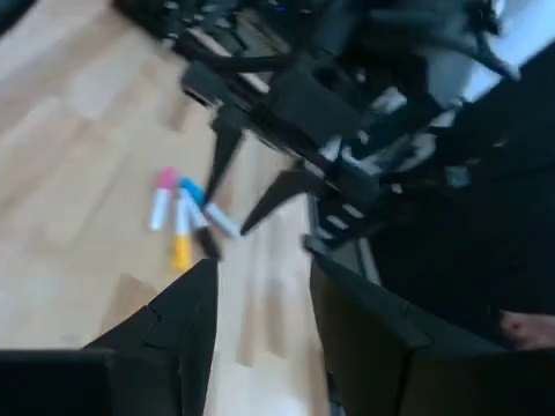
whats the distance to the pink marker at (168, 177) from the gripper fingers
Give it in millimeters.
~314 millimeters

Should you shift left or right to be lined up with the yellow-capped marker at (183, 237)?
Left

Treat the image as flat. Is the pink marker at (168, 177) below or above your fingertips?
Above

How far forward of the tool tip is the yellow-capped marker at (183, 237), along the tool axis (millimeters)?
~230 millimeters

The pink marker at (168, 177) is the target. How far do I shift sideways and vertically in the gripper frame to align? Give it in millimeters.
Left 82 millimeters, down 49 millimeters

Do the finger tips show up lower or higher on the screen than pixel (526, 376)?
Higher

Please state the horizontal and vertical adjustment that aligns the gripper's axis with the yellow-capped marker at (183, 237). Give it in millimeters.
Left 59 millimeters, down 89 millimeters

